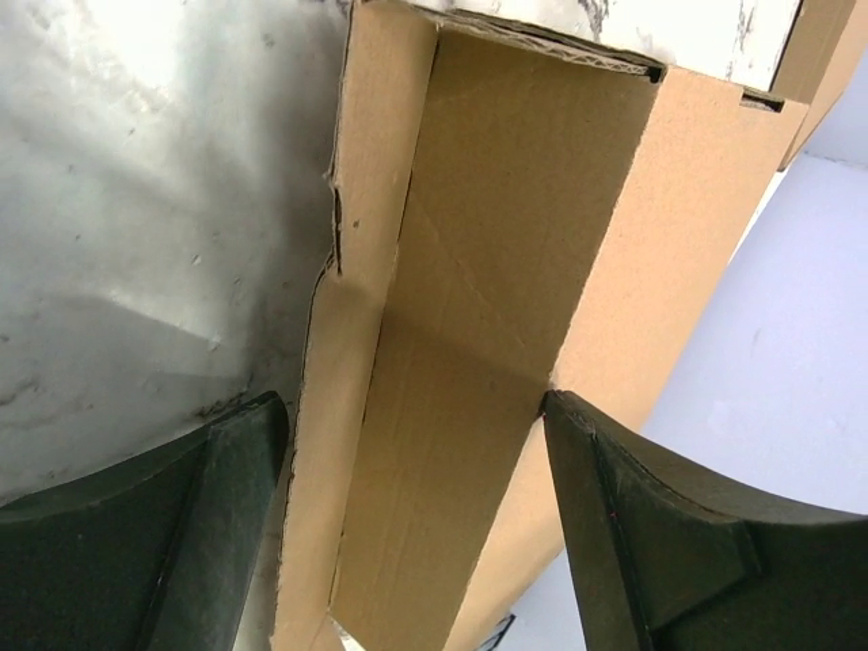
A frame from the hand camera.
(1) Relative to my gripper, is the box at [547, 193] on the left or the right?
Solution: right
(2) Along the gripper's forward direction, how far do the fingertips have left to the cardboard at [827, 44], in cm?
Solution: 30.8 centimeters
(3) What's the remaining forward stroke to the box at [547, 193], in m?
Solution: 0.023 meters
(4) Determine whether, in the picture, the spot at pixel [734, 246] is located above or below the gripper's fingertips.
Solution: above
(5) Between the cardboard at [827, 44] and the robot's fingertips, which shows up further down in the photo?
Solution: the robot's fingertips
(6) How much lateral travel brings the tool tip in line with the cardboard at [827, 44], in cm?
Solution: 28.3 centimeters to the right
